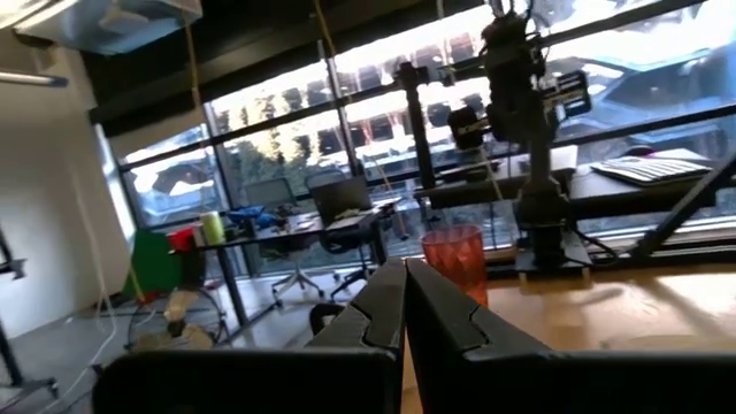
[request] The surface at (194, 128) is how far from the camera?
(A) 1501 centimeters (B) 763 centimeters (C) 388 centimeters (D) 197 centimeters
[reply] C
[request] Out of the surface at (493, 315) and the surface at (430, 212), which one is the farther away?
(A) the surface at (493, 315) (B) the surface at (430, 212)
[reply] B
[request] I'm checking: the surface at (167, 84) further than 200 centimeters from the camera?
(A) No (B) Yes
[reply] B
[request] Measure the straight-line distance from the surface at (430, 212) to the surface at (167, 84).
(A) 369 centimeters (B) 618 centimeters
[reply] A
